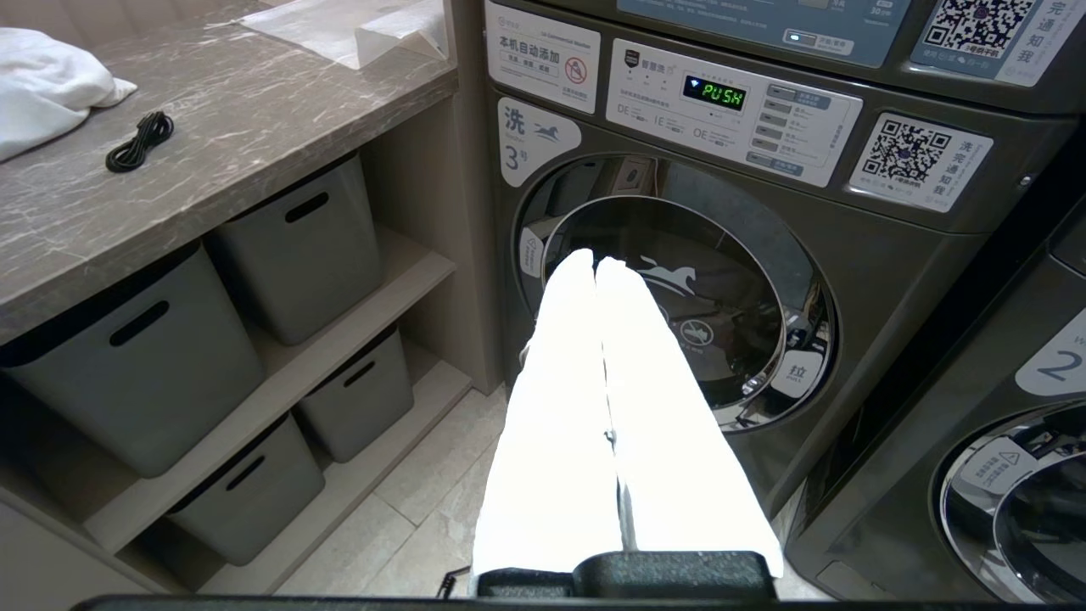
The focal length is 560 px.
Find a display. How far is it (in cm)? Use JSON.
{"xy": [702, 90], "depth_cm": 62.2}
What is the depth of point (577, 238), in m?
0.90
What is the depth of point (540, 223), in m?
0.93
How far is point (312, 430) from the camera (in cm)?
117.1
